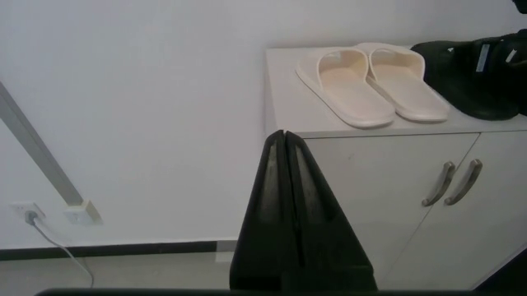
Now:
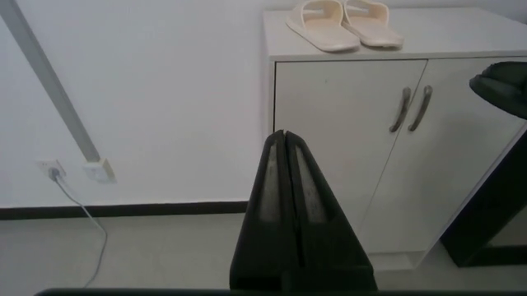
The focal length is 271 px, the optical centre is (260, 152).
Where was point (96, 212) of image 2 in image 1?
[79, 252]
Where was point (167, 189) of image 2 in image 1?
[159, 230]
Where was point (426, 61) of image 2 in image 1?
[478, 134]
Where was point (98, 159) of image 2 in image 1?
[80, 202]
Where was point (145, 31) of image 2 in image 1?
[128, 70]
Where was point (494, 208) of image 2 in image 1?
out of view
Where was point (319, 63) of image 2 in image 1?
[343, 140]
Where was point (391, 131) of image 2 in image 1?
[424, 205]
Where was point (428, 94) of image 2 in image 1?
[477, 167]
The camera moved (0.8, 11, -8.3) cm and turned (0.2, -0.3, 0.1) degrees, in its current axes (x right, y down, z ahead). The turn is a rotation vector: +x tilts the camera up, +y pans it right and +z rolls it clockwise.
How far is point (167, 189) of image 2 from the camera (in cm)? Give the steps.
In image 1: (159, 230)
Lens distortion: small
With the camera's turn undone = (159, 230) rotated by (-0.2, 0.3, -0.1) degrees = (161, 231)
Disparity in y = 231 - 189 = 42 px
Pixels from centre = 231 - 152 = 79 px
Depth = (focal length * move down - pixels from centre * move ahead) / disparity = (271 * 11 - 79 * (-8.3)) / 42 = (2981 - (-655.7)) / 42 = 3636.7 / 42 = 86.6 cm
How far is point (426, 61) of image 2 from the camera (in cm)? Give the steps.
In image 1: (478, 134)
Lens distortion: too large to triangulate
Depth ≈ 38.0 cm
